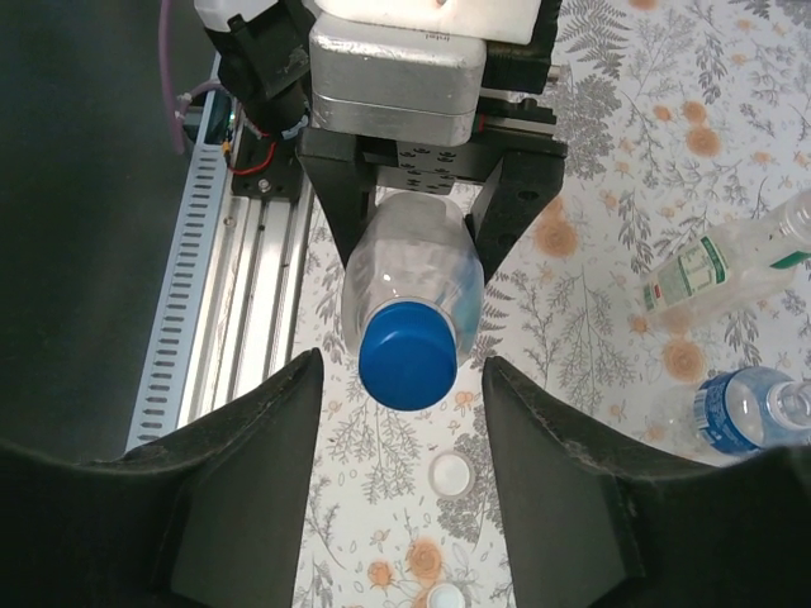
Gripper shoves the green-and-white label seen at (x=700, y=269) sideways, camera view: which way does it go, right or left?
right
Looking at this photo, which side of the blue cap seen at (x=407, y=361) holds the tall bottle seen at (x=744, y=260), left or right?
right
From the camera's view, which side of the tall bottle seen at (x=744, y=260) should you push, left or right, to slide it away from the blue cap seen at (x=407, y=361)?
left
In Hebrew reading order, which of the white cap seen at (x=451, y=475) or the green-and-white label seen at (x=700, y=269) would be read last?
the white cap
